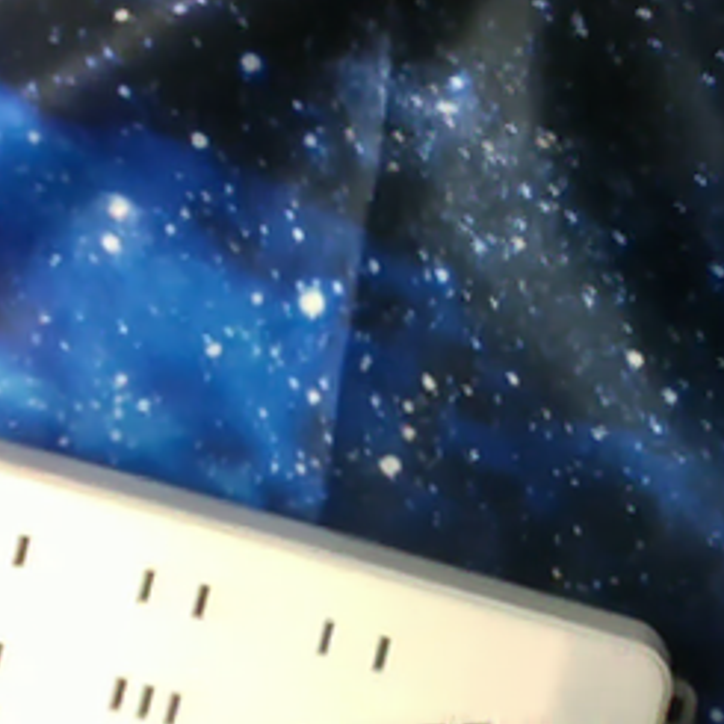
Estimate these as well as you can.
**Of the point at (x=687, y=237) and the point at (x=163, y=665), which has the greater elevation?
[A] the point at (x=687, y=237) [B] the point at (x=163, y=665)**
B

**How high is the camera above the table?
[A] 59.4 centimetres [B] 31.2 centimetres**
B

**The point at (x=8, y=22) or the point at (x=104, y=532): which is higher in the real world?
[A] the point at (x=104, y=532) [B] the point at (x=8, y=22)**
A

